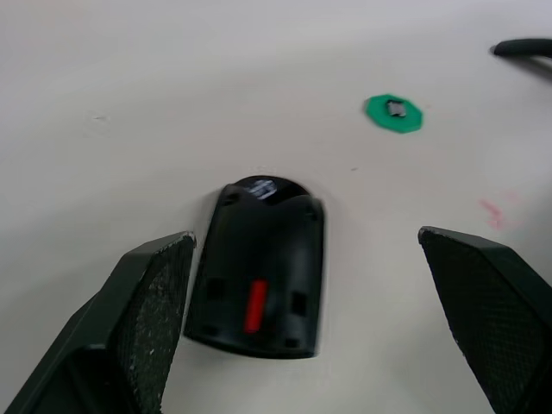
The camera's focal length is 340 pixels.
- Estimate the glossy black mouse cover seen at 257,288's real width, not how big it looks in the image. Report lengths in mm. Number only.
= 59
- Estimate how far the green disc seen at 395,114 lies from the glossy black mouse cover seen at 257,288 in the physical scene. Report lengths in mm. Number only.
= 203
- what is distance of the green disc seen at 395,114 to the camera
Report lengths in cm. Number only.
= 28.0
